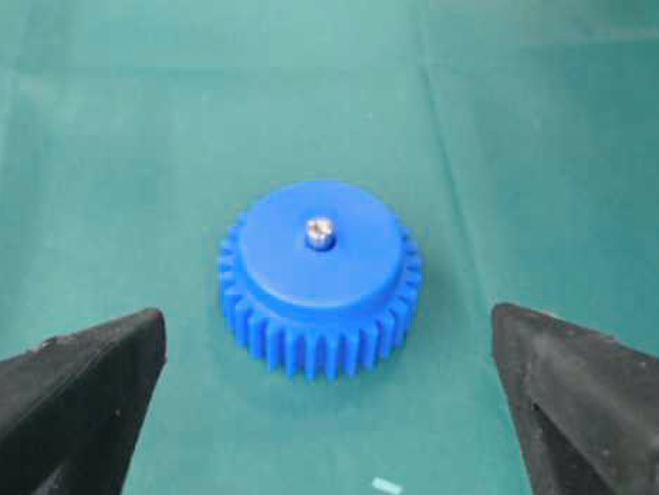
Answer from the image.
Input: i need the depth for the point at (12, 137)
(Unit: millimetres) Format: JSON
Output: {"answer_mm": 490}
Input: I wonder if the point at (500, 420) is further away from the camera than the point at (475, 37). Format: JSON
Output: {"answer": false}
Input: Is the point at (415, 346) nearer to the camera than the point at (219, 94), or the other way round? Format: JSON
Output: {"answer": "point at (415, 346)"}
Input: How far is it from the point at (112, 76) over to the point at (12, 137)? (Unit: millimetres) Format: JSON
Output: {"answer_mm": 68}
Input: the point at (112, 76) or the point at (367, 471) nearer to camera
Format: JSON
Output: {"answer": "point at (367, 471)"}
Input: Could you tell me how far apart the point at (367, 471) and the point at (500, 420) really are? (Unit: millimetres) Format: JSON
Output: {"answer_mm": 62}
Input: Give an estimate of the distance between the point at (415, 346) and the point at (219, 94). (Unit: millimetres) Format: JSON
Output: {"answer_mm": 192}
